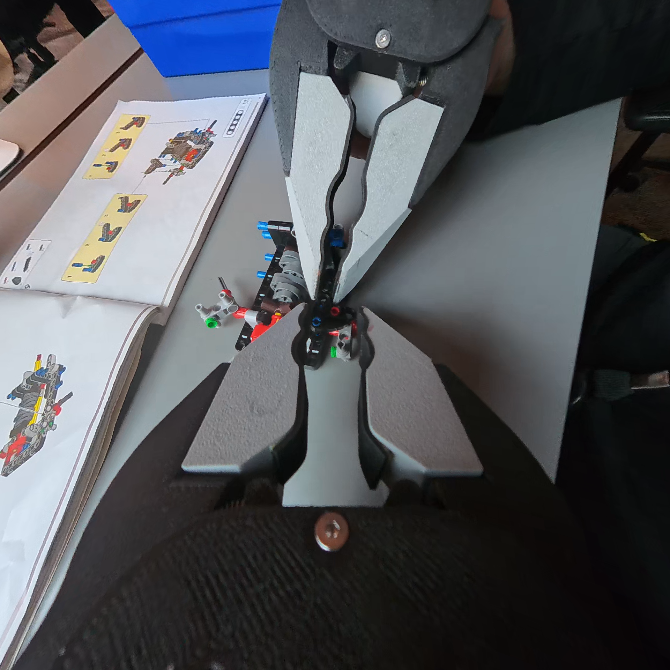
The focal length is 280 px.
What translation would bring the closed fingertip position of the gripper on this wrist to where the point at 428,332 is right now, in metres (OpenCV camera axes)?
(0.058, 0.014, 0.020)

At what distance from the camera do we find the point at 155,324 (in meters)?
0.213

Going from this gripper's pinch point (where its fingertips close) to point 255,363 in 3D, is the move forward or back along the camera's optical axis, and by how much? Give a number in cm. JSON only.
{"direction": "back", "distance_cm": 5.8}

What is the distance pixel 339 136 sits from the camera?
5.02 inches

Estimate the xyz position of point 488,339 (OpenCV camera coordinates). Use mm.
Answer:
(90, 3, 165)

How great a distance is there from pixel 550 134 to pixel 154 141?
37.5 centimetres

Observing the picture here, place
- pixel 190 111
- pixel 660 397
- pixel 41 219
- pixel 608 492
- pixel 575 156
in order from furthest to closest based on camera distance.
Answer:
1. pixel 190 111
2. pixel 41 219
3. pixel 575 156
4. pixel 608 492
5. pixel 660 397

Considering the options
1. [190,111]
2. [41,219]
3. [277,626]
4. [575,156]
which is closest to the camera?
[277,626]

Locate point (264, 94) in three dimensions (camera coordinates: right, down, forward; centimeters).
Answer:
(-7.5, -25.6, 29.8)

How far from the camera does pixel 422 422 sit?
7.4 centimetres

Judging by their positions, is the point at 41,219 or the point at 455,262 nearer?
the point at 455,262

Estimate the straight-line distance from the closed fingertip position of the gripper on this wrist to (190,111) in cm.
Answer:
32.7

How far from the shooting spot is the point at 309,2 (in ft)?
0.360

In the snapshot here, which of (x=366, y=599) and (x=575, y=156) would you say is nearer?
(x=366, y=599)

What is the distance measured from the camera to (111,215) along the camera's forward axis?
0.265m

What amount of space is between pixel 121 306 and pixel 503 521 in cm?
24.9

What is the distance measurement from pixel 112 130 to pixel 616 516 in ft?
1.852

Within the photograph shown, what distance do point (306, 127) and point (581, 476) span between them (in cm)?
25.9

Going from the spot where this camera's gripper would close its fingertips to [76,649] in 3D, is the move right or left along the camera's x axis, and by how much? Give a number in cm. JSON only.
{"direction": "left", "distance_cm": 3.5}

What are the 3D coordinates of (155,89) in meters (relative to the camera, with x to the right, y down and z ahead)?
(-0.229, -0.314, 0.359)

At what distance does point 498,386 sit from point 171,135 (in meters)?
0.388

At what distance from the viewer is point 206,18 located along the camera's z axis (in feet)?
0.966

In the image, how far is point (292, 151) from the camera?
0.132 metres

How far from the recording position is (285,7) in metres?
0.114

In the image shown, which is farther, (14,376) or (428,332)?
(14,376)

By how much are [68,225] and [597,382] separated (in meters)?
0.439

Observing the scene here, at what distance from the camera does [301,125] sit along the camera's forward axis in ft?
0.418
